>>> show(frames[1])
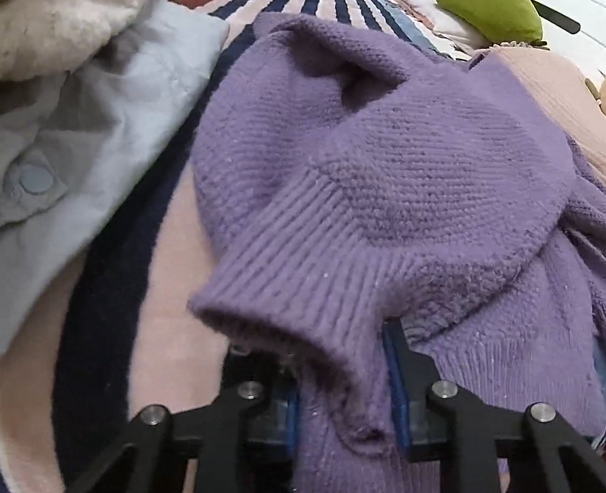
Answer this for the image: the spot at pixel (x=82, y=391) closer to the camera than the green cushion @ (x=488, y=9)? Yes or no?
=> yes
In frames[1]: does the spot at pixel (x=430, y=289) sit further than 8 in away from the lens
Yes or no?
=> no
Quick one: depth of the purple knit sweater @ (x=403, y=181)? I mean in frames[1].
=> approximately 5.3 in
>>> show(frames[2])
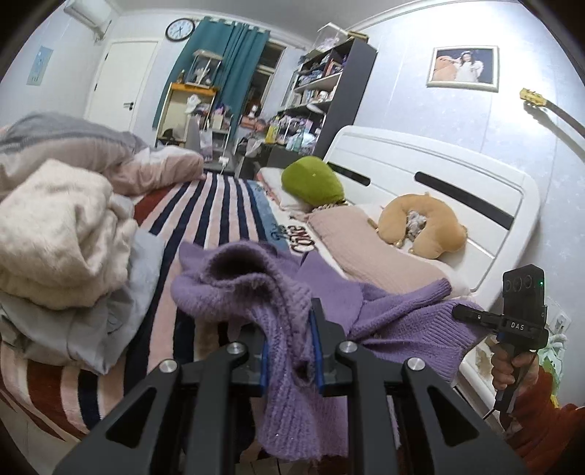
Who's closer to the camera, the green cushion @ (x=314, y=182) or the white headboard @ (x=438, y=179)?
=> the white headboard
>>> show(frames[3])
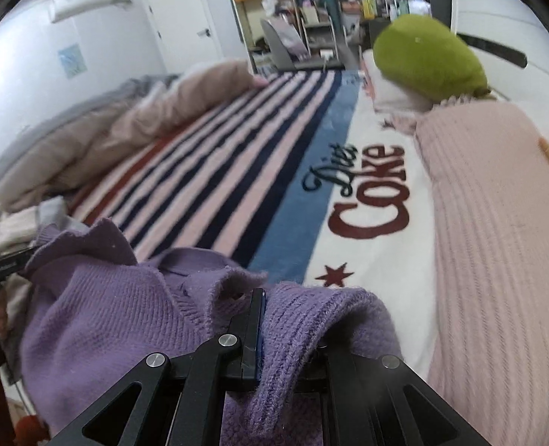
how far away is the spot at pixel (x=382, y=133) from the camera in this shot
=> approximately 16.4 in
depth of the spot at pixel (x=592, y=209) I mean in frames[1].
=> approximately 7.3 in
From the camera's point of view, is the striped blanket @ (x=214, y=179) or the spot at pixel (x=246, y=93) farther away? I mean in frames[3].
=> the spot at pixel (x=246, y=93)
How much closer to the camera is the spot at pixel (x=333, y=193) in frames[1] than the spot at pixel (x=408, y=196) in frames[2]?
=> 29.0 in
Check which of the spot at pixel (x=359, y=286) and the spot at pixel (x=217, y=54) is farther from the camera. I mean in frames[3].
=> the spot at pixel (x=217, y=54)
